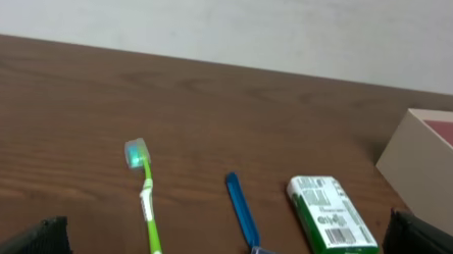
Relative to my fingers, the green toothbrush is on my left.
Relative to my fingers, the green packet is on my right.
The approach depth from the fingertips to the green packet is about 138 millimetres.
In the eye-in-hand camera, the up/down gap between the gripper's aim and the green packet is 152 millimetres down.
